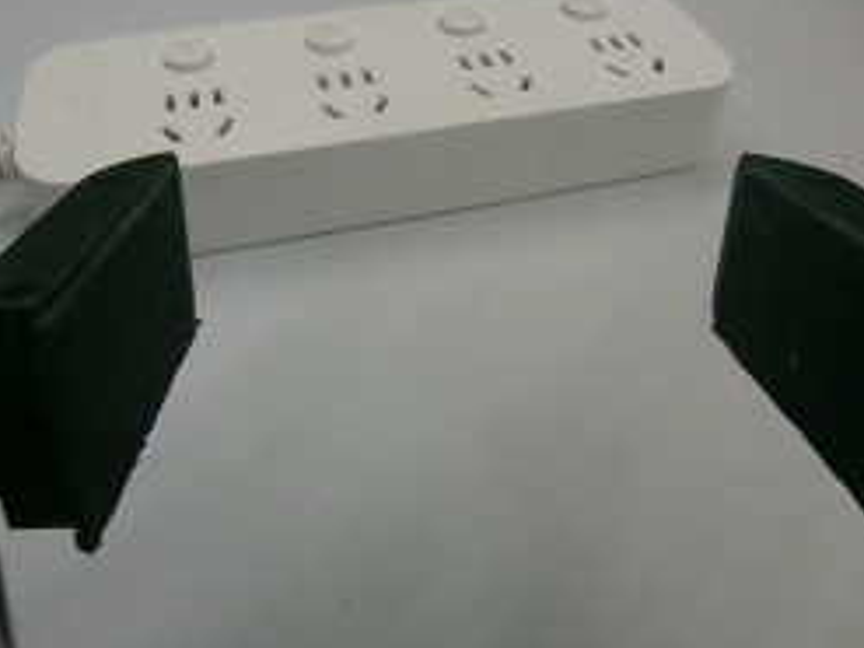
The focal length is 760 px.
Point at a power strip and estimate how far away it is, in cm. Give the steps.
Location: (344, 120)
Edges: (18, 161), (730, 75)
Apparent span = √((730 - 18)² + (161 - 75)²) = 717 px
True span ≈ 19.5 cm
Distance from the camera = focal length · true span / apparent span = 760 · 19.5 / 717 = 20.7 cm
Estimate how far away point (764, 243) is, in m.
0.096
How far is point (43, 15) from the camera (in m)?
0.301
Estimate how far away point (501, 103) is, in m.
0.208
